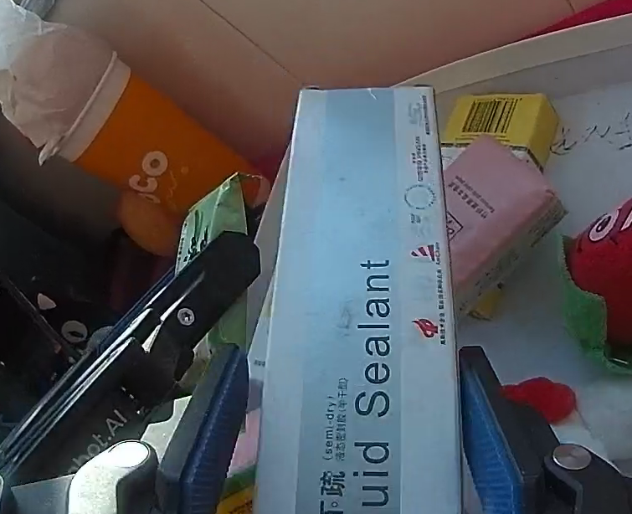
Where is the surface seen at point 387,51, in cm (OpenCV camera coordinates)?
(4.8, -14.1, 33.2)

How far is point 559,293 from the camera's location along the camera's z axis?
0.208 m

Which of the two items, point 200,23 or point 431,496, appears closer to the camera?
point 431,496

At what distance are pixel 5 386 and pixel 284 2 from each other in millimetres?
459

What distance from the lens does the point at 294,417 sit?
94mm

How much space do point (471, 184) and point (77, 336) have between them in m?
0.368

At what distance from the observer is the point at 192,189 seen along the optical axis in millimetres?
374

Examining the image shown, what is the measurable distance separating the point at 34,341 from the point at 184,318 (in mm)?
330

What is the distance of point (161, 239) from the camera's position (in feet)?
1.433

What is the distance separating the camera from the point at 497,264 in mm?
194

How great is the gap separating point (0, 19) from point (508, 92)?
12.38 inches

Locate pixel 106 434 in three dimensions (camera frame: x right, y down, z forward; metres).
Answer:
(-0.043, 0.036, 0.095)

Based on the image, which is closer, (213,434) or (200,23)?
(213,434)

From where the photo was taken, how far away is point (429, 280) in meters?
0.106

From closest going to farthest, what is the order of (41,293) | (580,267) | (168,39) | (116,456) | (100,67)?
(116,456), (580,267), (100,67), (168,39), (41,293)

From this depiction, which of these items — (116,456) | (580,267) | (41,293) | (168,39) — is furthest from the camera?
(41,293)

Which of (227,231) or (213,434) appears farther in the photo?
(227,231)

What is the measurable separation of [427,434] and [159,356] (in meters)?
0.064

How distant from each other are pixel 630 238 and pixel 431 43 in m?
0.229

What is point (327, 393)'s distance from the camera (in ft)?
0.316

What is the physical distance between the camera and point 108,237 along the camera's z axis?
59.9 cm

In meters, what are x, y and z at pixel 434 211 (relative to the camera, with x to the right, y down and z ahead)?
(0.027, -0.010, 0.115)

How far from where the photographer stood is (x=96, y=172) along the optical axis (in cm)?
34.9
